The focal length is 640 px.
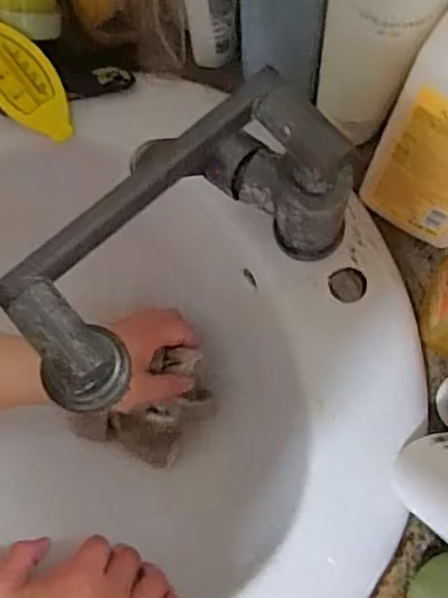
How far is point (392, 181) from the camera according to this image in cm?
43.9

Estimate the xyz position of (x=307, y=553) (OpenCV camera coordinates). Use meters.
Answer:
(0.059, 0.178, 0.451)

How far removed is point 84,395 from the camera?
34.1 cm

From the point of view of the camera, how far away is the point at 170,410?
1.951ft

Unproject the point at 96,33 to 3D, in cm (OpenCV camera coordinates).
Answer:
(-10.5, -22.0, 52.3)

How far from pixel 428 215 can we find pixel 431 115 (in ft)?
0.374

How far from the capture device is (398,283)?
474 millimetres

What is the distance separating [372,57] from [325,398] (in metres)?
0.246

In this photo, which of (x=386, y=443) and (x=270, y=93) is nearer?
(x=270, y=93)

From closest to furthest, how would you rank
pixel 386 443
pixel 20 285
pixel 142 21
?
pixel 20 285
pixel 386 443
pixel 142 21

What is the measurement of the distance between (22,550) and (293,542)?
188 millimetres

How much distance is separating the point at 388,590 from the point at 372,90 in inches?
13.73

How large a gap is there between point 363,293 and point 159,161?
0.706ft

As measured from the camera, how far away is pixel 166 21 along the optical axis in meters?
0.499

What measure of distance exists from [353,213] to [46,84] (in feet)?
0.870

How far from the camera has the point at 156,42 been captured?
0.520 metres

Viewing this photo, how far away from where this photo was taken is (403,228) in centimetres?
48.2

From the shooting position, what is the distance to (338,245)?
1.611 feet

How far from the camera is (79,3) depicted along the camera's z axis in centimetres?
49.9

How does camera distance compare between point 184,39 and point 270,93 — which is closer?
point 270,93

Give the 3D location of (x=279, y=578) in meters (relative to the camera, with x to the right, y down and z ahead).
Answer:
(0.039, 0.194, 0.450)

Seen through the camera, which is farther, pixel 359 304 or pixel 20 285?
pixel 359 304

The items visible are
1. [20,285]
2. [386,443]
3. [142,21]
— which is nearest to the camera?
[20,285]
